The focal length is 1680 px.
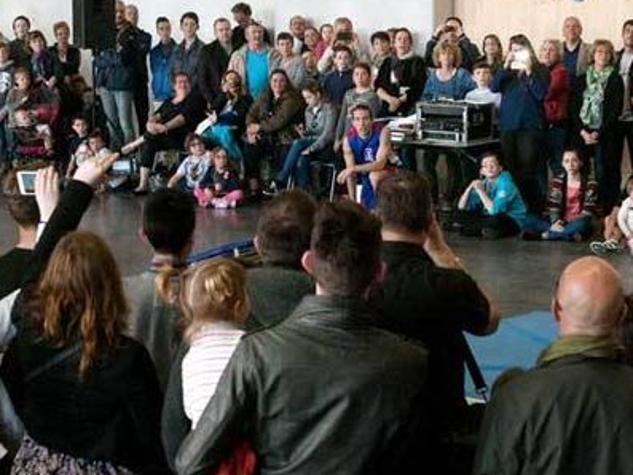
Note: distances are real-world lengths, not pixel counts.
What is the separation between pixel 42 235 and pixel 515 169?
30.9ft

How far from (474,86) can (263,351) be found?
35.2 feet

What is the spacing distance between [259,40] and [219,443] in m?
12.7

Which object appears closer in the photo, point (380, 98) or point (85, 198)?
point (85, 198)

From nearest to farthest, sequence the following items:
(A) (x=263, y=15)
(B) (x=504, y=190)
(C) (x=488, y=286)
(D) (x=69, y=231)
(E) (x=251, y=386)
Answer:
(E) (x=251, y=386) → (D) (x=69, y=231) → (C) (x=488, y=286) → (B) (x=504, y=190) → (A) (x=263, y=15)

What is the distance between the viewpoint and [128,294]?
4.28 metres

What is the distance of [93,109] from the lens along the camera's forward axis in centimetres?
1705

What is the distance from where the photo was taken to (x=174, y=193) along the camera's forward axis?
4252 millimetres

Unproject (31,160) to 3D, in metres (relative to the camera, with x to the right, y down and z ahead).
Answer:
(-2.82, -0.76, 16.62)

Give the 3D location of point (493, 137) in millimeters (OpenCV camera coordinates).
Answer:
(1438, -808, 13714)

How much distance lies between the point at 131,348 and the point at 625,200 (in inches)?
357

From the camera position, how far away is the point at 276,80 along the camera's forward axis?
1497 centimetres

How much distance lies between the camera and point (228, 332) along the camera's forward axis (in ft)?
12.1

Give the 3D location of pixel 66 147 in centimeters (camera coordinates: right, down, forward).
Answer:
(-247, -89, 1658)

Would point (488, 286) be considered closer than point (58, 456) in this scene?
No

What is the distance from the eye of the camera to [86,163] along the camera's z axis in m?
4.84

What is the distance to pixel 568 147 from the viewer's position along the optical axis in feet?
45.5

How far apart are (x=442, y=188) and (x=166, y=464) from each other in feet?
35.2

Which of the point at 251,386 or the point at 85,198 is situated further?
the point at 85,198

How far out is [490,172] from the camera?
42.3 feet

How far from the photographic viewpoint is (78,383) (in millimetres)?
3827

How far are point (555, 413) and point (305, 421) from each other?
0.51m

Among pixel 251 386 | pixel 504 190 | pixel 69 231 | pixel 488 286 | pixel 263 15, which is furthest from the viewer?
pixel 263 15
